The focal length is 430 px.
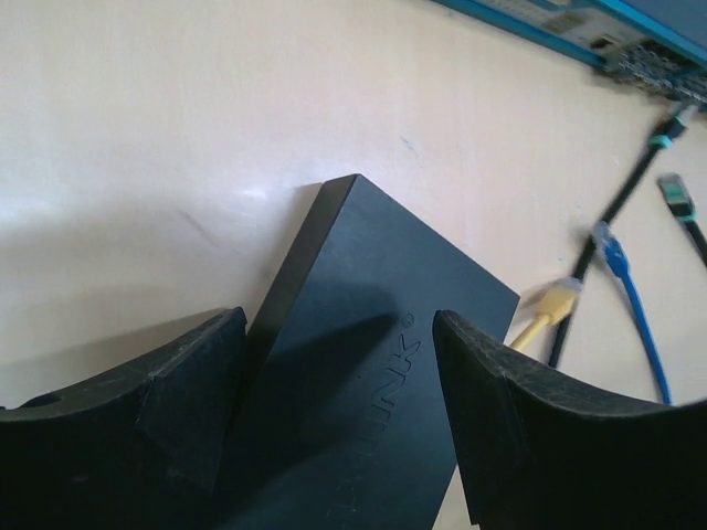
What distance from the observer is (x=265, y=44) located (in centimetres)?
15.0

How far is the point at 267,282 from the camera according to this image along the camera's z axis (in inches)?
6.13

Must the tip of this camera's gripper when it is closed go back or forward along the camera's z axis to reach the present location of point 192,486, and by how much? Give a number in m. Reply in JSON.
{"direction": "back", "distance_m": 0.043}

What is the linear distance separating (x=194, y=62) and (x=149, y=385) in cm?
10.5

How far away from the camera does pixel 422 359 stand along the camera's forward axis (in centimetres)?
16.1

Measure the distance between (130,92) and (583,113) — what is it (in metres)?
0.238

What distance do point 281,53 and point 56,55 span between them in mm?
68

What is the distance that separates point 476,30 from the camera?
0.202m

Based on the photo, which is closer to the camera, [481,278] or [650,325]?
[481,278]

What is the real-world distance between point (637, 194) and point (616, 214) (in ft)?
0.106

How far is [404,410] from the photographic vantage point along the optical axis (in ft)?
0.519

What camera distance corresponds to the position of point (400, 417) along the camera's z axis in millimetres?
157

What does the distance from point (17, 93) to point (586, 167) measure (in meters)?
0.267

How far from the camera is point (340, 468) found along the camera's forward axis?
0.478 feet

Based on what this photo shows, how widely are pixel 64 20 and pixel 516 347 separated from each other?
21.7 centimetres

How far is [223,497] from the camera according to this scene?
0.411 ft

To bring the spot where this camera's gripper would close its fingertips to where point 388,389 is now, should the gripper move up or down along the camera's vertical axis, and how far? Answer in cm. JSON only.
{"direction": "down", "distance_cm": 2.6}

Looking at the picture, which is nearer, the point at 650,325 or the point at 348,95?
the point at 348,95

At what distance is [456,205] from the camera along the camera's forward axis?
20.2 centimetres

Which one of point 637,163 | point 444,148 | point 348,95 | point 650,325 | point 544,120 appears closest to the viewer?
point 348,95

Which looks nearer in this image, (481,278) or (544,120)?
(481,278)

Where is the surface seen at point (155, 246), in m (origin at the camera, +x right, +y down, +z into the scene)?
(-0.063, -0.008, 0.135)

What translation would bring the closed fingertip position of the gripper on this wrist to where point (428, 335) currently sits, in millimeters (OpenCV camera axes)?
(33, 8, 12)

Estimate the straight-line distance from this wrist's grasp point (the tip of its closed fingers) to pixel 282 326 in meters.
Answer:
0.024

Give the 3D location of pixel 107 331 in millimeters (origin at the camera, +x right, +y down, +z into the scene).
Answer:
(-75, 18, 130)

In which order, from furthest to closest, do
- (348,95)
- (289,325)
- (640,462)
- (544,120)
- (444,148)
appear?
1. (544,120)
2. (444,148)
3. (348,95)
4. (289,325)
5. (640,462)

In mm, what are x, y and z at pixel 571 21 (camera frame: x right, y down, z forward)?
(103, -119, 204)
